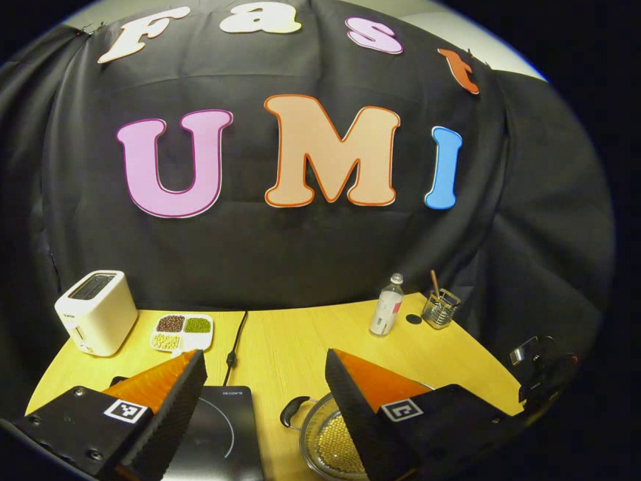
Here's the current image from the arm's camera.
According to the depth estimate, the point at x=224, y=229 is 513 millimetres from the camera.
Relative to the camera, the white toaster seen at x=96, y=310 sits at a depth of 285 millimetres.
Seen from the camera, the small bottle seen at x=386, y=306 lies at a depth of 513 millimetres.
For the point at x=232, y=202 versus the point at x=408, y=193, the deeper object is the point at x=408, y=193.
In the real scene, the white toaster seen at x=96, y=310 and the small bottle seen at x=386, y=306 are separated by 631 millimetres, point to point.
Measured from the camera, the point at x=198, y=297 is 562 millimetres away.
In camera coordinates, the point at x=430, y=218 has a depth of 649 millimetres.
